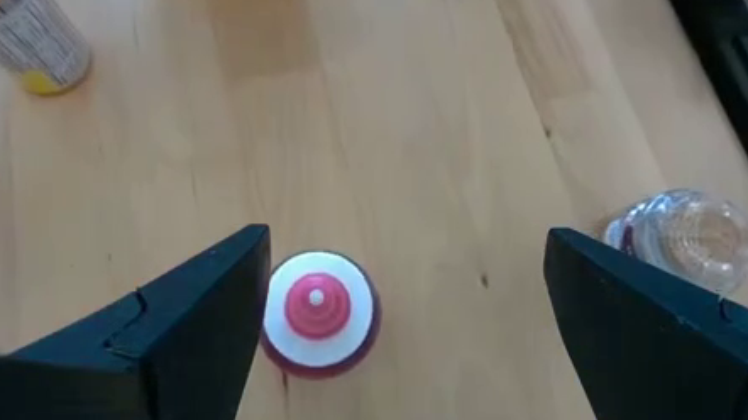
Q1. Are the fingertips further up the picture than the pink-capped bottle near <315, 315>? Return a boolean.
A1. True

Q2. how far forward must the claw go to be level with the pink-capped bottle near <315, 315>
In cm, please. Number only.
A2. 1.0

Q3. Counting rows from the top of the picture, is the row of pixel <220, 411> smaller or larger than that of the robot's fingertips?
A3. Larger

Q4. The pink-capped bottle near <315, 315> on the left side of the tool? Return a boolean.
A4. True

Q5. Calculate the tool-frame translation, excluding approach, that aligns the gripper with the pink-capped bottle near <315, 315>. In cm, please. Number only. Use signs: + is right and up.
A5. (-1.9, -2.3)

